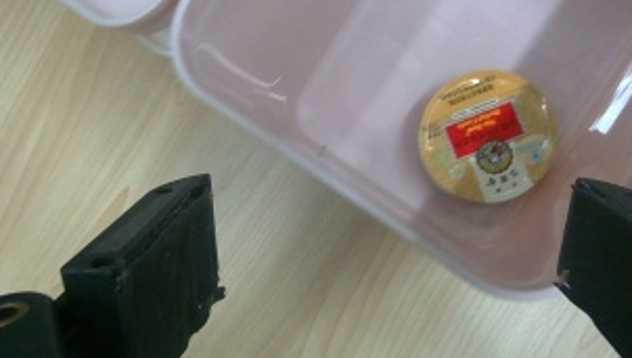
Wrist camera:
**Question:** Find a red label. Give the pixel, then the depth in cm.
**Answer:** (488, 135), 24 cm

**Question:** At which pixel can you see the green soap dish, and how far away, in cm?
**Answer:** I'd need a view that shows the green soap dish, and this one doesn't.

